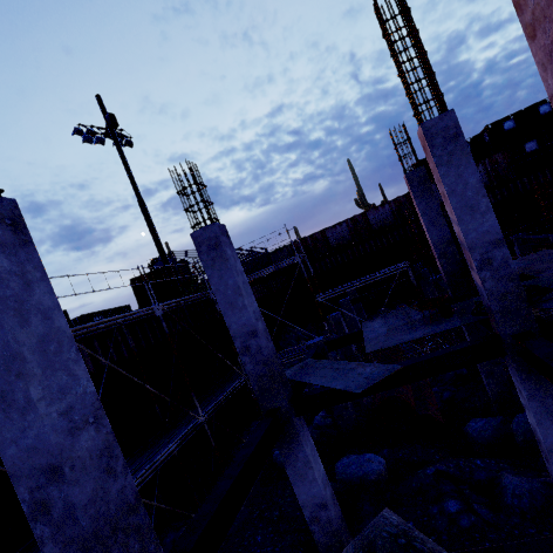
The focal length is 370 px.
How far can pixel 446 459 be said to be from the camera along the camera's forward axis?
33.3 ft

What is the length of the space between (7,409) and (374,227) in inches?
1272

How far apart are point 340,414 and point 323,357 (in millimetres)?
2048

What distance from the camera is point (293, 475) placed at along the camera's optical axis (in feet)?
26.2

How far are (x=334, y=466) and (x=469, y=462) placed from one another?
407 cm

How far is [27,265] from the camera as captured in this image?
3.61m

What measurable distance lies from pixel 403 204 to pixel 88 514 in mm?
30752

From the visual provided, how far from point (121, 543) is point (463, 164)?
23.6 ft

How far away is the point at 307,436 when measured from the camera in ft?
27.0

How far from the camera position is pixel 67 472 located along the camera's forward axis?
316 centimetres

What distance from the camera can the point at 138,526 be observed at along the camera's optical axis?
11.7 ft

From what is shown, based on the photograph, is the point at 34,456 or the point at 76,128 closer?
the point at 34,456

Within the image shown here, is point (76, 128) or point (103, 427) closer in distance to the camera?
point (103, 427)

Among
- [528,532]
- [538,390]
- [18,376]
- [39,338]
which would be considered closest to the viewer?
[18,376]

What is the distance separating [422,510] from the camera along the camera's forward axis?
28.1 ft

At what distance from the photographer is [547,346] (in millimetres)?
5555

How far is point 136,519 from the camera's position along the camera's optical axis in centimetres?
357

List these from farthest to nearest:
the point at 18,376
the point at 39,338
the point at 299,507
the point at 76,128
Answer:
the point at 76,128 → the point at 299,507 → the point at 39,338 → the point at 18,376

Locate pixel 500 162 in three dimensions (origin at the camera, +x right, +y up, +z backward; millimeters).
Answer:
(18287, 9229, -29960)

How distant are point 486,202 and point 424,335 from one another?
3.30 m

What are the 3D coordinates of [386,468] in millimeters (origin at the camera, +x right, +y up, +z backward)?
(3057, -5301, -10052)

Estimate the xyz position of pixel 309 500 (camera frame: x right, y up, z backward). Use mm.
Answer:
(749, -4869, -7931)
